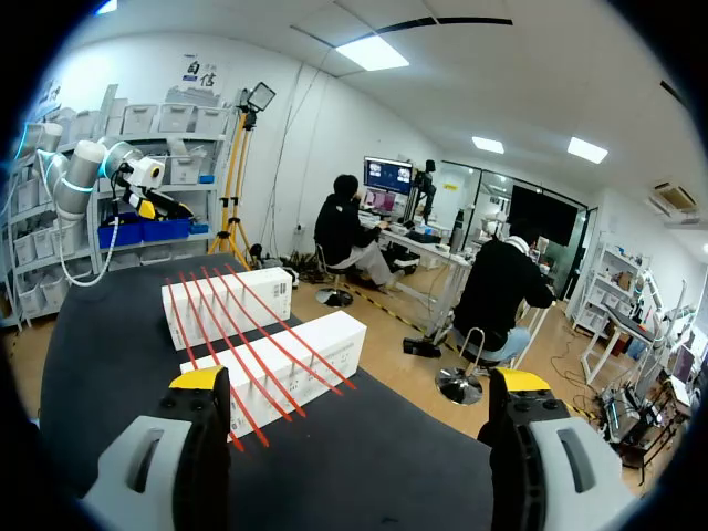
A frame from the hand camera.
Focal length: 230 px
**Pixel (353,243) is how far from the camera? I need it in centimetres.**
Pixel (353,243) has a depth from the camera of 210.7 cm.

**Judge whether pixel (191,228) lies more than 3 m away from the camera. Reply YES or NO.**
NO

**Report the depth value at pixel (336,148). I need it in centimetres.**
Looking through the camera, pixel (336,148) is about 303.1 cm away.

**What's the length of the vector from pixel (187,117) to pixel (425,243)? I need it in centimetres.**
A string stretched from pixel (187,117) to pixel (425,243) would measure 223.2 cm.

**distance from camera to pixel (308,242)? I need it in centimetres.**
Pixel (308,242) is at a depth of 328.4 cm.

